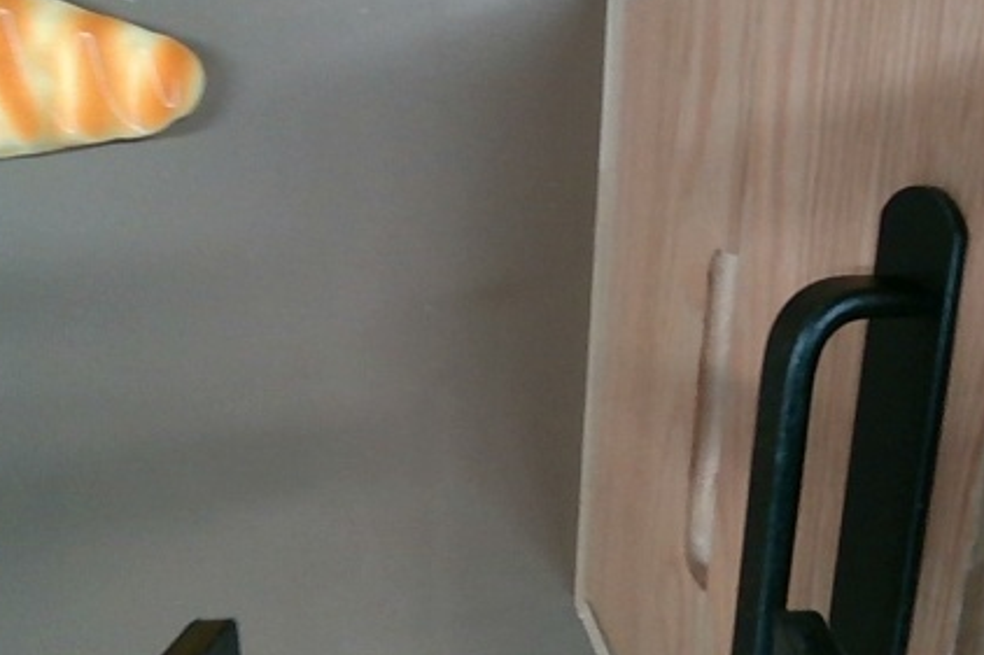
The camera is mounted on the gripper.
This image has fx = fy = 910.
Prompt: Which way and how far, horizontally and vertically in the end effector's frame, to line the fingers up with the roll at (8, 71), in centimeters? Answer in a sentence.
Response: Shift 20.0 cm to the left and 10.7 cm up.

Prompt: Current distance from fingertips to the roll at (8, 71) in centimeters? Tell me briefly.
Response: 30.2 cm in a straight line.

